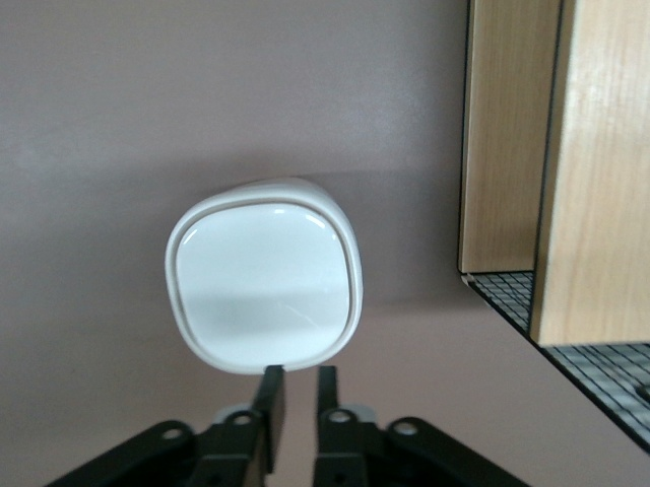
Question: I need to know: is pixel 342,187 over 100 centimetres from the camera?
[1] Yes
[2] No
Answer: 2

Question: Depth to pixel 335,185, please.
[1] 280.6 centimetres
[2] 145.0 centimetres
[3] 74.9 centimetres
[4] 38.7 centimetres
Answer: 4

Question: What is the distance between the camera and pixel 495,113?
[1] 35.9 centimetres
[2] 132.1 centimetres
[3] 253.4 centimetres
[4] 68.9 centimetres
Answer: 1

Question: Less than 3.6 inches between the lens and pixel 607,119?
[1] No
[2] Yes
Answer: 1

